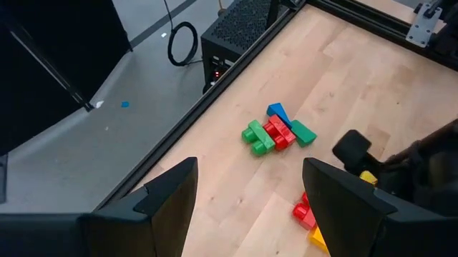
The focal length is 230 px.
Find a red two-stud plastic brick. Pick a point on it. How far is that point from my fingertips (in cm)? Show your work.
Where the fingertips would meet: pixel (252, 171), depth ≈ 11.0 cm
Red two-stud plastic brick: pixel (275, 128), depth ≈ 44.4 cm
Ahead = object depth − fingertip depth = 44.4 − 11.0 = 33.4 cm
Right of the fingertips ≈ 7.6 cm
Down from the fingertips ≈ -2.4 cm
Total distance = √(ahead² + right² + down²) = √(33.4² + 7.6² + (-2.4)²) = 34.3 cm
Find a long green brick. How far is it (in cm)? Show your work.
Position in the image: (305, 135)
Edges: (291, 123), (311, 143)
Apparent size = √((311 − 291)² + (143 − 123)²) = 28 px
True size ≈ 5.4 cm
Depth = focal length × true size ÷ apparent size = 230 × 5.4 ÷ 28 = 44.4 cm
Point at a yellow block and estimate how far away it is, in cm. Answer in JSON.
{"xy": [315, 238], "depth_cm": 36.5}
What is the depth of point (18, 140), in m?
1.25
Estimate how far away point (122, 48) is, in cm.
155.1
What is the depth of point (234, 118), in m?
0.49
